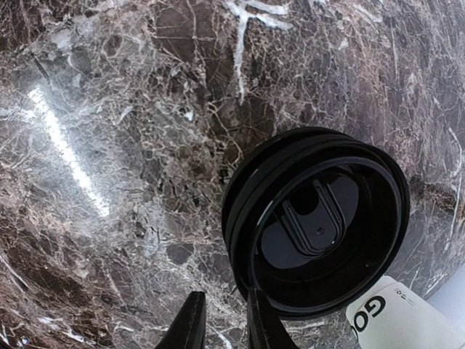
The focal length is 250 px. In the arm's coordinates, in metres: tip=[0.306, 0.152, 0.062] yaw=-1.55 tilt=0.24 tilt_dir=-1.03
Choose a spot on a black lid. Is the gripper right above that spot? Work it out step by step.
Black lid: pixel (316, 219)
Where the gripper would land: (208, 237)
Gap right in the picture ≈ 0.046 m
Gap up in the picture ≈ 0.024 m
Picture right, in the arm's axes = (cos(yaw), sin(yaw)) = (cos(-1.55), sin(-1.55)) = (0.021, -1.000)
Picture up, in the arm's axes = (-sin(yaw), cos(yaw)) = (1.000, 0.021)
Move = gap right × picture right + gap up × picture up = 0.046 × (0.021, -1.000) + 0.024 × (1.000, 0.021) = (0.025, -0.045) m
Goal = tip + move = (0.306, 0.152) + (0.025, -0.045) = (0.331, 0.107) m
Length of the move = √(0.025² + (-0.045)²) = 0.051 m
Lined up (within 0.02 m)? 0.051 ≥ 0.02, so no
